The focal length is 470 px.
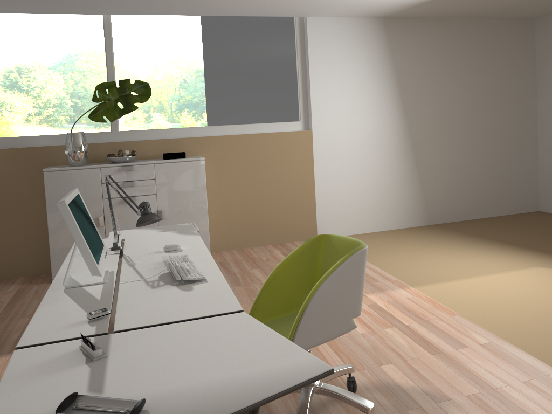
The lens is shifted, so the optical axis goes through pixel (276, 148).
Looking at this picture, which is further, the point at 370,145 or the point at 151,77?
the point at 370,145

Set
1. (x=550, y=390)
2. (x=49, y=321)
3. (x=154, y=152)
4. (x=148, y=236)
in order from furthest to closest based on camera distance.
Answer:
(x=154, y=152) > (x=148, y=236) > (x=550, y=390) > (x=49, y=321)

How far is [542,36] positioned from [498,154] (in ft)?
5.55

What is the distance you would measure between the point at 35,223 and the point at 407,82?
452cm

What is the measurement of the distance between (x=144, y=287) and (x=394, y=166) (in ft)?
14.2

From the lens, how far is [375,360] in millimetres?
2769

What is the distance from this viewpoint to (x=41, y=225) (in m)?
4.83

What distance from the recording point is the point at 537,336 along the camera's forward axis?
9.71ft

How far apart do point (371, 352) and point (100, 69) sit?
386 cm

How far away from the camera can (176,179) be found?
4815 millimetres

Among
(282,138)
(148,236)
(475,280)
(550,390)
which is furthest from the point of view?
(282,138)

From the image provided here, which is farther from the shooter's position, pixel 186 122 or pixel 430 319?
pixel 186 122

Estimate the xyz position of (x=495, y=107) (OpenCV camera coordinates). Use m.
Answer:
(2.92, -0.55, 6.31)

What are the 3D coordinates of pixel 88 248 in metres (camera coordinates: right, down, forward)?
(-0.84, 0.45, 2.12)

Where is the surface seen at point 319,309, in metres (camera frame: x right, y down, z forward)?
(0.19, 0.71, 2.09)

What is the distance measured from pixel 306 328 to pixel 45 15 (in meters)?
4.33

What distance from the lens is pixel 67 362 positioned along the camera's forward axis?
1499 millimetres

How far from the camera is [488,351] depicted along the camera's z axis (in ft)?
9.18

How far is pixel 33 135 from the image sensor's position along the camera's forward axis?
487 centimetres

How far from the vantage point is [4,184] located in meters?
4.72

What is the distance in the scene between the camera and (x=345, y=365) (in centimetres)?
248

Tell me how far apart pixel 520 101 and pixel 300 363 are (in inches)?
240

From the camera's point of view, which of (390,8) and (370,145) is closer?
(390,8)
